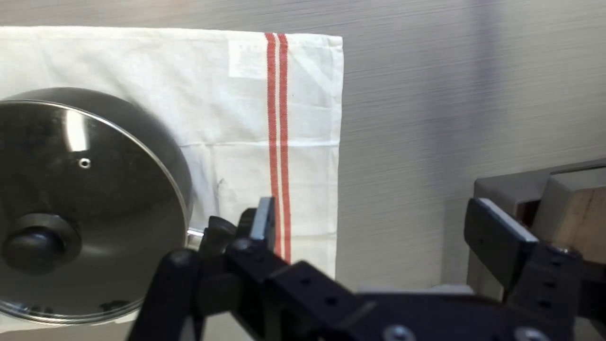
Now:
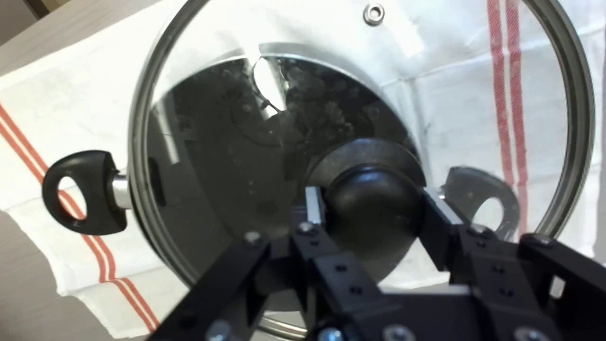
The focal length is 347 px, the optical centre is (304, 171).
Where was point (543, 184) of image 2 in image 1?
[300, 241]
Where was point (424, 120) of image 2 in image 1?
[217, 177]
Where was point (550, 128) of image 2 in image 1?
[306, 202]
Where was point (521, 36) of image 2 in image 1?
[288, 136]
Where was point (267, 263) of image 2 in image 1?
on the gripper
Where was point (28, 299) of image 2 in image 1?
out of view
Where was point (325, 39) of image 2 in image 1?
[145, 98]
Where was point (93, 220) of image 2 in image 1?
out of view
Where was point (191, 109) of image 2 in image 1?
out of view
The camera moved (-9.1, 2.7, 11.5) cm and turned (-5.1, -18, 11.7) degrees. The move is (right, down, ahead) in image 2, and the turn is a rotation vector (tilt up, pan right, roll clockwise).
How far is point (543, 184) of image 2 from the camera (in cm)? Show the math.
Match in image 1: (300, 241)
Lens distortion: small
Without the rotation = (300, 241) rotated by (5.1, 18, -11.7) degrees = (423, 200)
Shift in x = 423 − 543 = -120 px
Pixels from centre = 423 − 304 = 119 px
Depth = (focal length × move right − pixels from centre × move ahead) ÷ shift = (347 × (-9.1) − 119 × 11.5) ÷ (-120) = (-3157.7 − 1368.5) ÷ (-120) = -4526.2 ÷ (-120) = 37.7 cm
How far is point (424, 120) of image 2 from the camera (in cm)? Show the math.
Match in image 1: (217, 177)
Lens distortion: small
Without the rotation = (217, 177) rotated by (5.1, 18, -11.7) degrees = (327, 152)
Shift in x = 327 − 424 = -97 px
Pixels from centre = 327 − 304 = 23 px
Depth = (focal length × move right − pixels from centre × move ahead) ÷ shift = (347 × (-9.1) − 23 × 11.5) ÷ (-97) = (-3157.7 − 264.5) ÷ (-97) = -3422.2 ÷ (-97) = 35.3 cm
